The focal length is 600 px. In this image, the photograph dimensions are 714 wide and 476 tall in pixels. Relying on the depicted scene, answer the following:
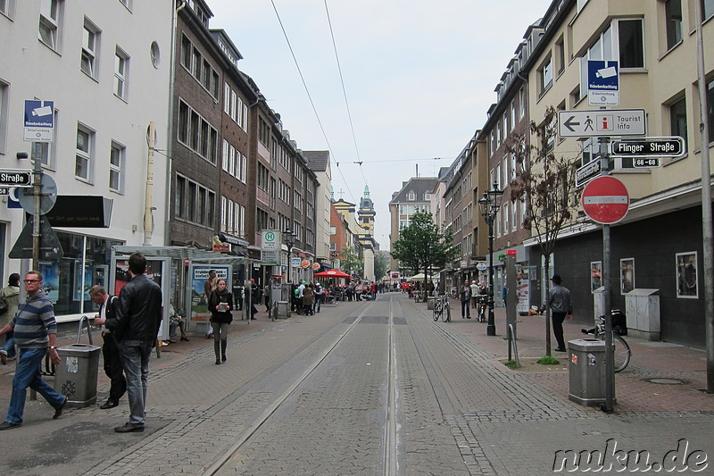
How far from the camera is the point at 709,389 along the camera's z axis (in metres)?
8.70

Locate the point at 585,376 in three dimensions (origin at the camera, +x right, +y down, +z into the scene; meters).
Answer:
(3.05, 1.84, 7.93)

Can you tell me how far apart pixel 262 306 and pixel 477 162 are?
2275cm

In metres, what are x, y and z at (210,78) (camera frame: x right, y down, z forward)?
(-7.77, -8.46, 31.52)

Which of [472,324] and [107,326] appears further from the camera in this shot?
[472,324]

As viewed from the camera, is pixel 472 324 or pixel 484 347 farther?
pixel 472 324

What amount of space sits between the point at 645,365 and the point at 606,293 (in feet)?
16.8

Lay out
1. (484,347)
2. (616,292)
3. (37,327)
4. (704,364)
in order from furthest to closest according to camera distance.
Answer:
(616,292) → (484,347) → (704,364) → (37,327)

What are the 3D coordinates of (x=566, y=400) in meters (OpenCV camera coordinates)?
(2.95, 2.29, 8.38)

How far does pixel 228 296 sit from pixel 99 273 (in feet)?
28.9

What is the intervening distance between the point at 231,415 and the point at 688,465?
500cm

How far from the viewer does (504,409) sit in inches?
311

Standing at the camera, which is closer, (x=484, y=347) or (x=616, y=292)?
(x=484, y=347)

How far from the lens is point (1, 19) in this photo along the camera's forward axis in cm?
1404

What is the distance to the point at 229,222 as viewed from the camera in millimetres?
35750

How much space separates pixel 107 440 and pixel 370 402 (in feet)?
11.5

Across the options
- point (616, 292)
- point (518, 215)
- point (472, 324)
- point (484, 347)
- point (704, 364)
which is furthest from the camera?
point (518, 215)

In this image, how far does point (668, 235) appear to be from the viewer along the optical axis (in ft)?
52.9

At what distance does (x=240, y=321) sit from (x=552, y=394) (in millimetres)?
17370

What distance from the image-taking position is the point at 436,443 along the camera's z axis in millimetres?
6215

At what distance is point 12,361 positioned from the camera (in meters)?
11.4

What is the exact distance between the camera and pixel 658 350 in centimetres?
1417

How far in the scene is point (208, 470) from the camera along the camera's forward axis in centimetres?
520
